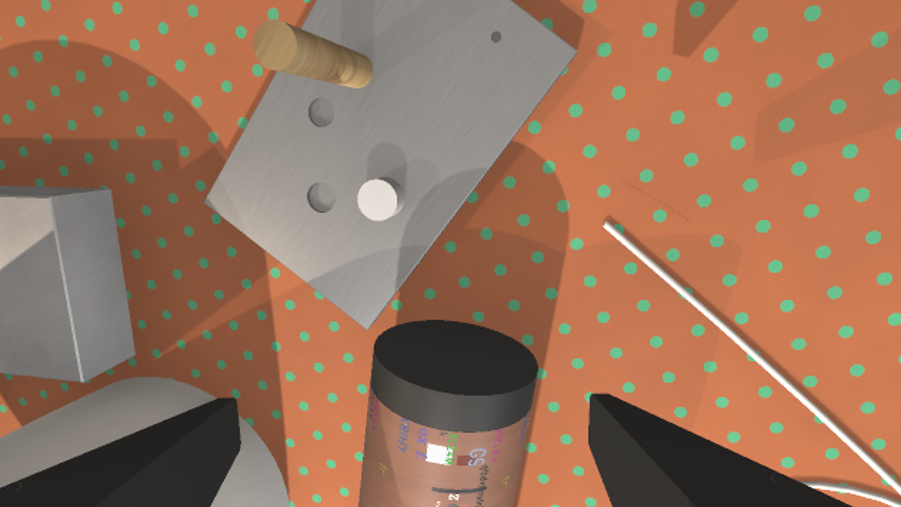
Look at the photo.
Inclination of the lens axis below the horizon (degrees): 73°
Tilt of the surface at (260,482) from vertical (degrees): 4°
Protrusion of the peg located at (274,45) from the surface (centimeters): 7 cm
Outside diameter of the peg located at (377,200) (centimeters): 2 cm
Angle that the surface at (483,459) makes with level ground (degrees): 34°
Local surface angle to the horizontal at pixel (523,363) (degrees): 90°
